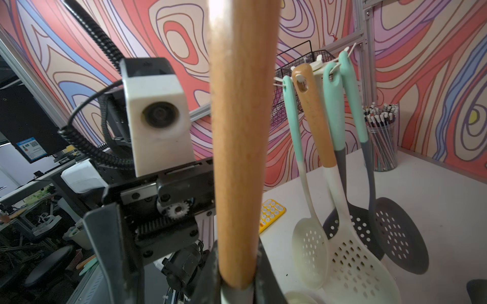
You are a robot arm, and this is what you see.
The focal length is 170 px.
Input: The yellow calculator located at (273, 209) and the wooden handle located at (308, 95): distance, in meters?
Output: They're about 0.47 m apart.
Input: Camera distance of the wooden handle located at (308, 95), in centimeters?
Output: About 19 cm from the camera.
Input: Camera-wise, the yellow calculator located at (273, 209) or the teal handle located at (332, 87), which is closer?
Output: The teal handle sits closer.
